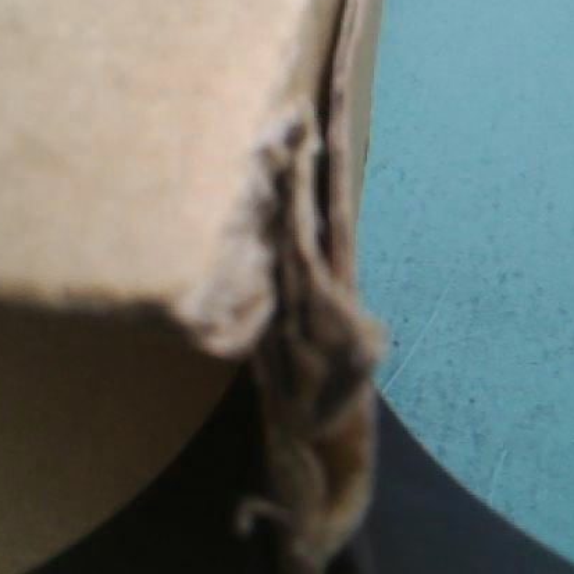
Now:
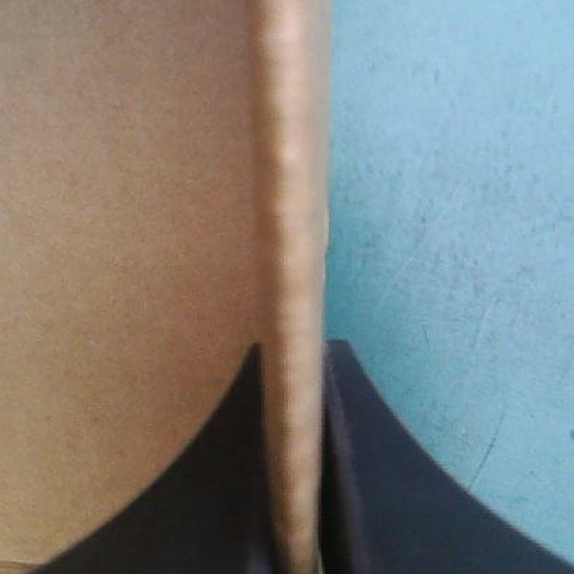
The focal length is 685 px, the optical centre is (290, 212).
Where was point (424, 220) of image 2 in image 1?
[399, 343]
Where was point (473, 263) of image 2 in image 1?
[469, 402]
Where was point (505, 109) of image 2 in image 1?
[489, 207]
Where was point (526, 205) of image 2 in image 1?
[530, 323]
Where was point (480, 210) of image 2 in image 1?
[471, 330]
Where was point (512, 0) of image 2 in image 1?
[484, 94]
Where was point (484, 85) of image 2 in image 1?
[461, 181]
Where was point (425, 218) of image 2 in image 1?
[401, 341]
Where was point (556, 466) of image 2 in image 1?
out of view
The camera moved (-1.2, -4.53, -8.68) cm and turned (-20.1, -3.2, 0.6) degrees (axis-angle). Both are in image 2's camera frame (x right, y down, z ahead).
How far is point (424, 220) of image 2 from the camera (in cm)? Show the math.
In image 1: (399, 343)
Lens distortion: small
Corrected for the turn = (399, 343) rotated by (20.1, 3.2, -0.6) degrees = (439, 99)
Shift in y = 99 - 220 = -121 px
Pixels from centre = 99 - 212 = -113 px
Depth = (focal length * move down - pixels from centre * move ahead) / shift = (685 * (-4.53) - (-113) * (-8.68)) / (-121) = (-3103.05 - 980.84) / (-121) = -4083.89 / (-121) = 33.8 cm
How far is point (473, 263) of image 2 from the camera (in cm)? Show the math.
In image 1: (469, 402)
Lens distortion: small
Corrected for the turn = (469, 402) rotated by (20.1, 3.2, -0.6) degrees = (505, 156)
Shift in y = 156 - 263 = -107 px
Pixels from centre = 156 - 212 = -56 px
Depth = (focal length * move down - pixels from centre * move ahead) / shift = (685 * (-4.53) - (-56) * (-8.68)) / (-107) = (-3103.05 - 486.08) / (-107) = -3589.13 / (-107) = 33.5 cm
